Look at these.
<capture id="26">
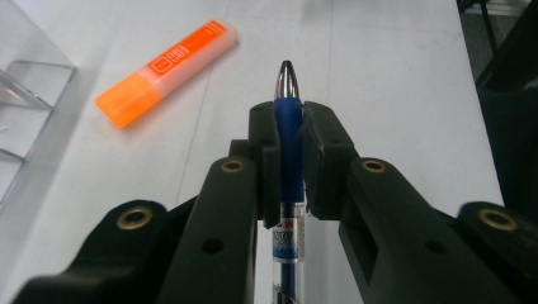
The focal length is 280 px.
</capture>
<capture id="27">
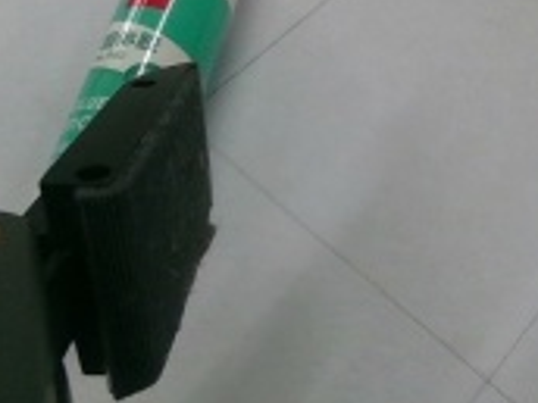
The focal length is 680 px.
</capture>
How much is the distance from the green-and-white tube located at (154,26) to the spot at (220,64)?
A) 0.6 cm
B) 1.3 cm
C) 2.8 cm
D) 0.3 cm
C)
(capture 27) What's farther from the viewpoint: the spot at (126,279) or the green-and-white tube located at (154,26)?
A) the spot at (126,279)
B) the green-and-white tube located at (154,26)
B)
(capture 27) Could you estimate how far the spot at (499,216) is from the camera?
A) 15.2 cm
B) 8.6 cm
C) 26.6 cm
A)
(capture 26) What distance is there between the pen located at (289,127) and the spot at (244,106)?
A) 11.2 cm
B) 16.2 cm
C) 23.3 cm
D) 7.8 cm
A)
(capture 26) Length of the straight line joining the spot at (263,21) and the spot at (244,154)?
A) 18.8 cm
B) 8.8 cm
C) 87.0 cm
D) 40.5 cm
A)
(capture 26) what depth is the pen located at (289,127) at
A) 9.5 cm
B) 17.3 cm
A)
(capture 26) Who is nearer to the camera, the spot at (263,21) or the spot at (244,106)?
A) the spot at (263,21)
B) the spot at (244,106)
B)
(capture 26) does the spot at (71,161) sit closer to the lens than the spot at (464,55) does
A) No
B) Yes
B)
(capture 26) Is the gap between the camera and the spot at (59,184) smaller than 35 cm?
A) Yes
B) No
A)
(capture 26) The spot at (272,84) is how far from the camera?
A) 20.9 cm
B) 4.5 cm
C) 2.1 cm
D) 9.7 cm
A)
